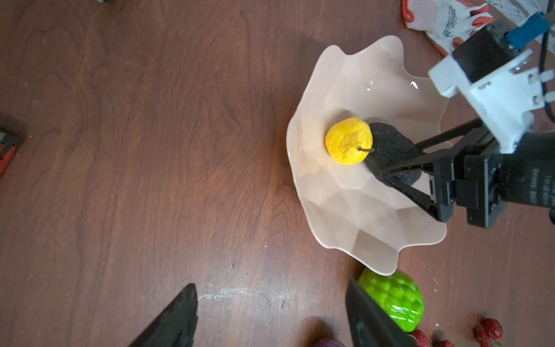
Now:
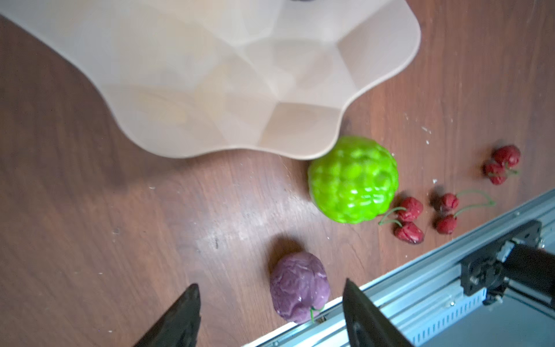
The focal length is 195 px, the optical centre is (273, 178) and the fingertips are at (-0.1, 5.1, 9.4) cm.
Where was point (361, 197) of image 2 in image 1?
[400, 313]
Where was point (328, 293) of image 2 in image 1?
out of view
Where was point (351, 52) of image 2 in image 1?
[405, 220]
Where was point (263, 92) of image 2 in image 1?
[351, 219]
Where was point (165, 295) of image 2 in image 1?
[234, 330]
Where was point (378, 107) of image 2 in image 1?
[407, 252]
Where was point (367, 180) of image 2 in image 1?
[407, 302]
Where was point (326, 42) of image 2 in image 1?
[391, 207]
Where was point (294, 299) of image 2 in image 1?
out of view
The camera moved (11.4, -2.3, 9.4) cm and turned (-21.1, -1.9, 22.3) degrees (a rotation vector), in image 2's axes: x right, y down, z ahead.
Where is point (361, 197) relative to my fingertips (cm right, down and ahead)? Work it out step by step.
Match in image 1: (400, 313)
Lens distortion: small
With the camera's turn undone = (400, 313) rotated by (21.1, 1.9, -22.3) degrees = (419, 178)
Shift in x = 419 − 361 = 58 px
Pixels from centre = 419 − 273 = 146 px
Depth = (focal length × move right − pixels from centre × move ahead) ÷ shift = (195 × 11.4 − 146 × 9.4) ÷ 58 = (2223 − 1372.4) ÷ 58 = 850.6 ÷ 58 = 14.7 cm
Right of the camera = (x − centre x) × depth ÷ focal length = (361 − 273) × 14.7 ÷ 195 = 6.6 cm
Down from the camera = (y − centre y) × depth ÷ focal length = (197 − 178) × 14.7 ÷ 195 = 1.4 cm
From the fingertips = (right, down, depth) − fingertips = (6.6, 1.4, 14.7) − (-0.1, 5.1, 9.4) = (6.7, -3.7, 5.3) cm
Would closing now pinch that exact spot? no
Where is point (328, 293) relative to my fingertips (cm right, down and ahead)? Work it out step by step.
Match in image 1: out of view, so can't triangulate
Depth ≈ 18.1 cm
Right of the camera ≈ 5.1 cm
Down from the camera ≈ 10.0 cm
From the fingertips = (right, down, depth) − fingertips = (5.1, 10.0, 18.1) − (-0.1, 5.1, 9.4) = (5.2, 4.9, 8.7) cm
Would closing now pinch that exact spot? no
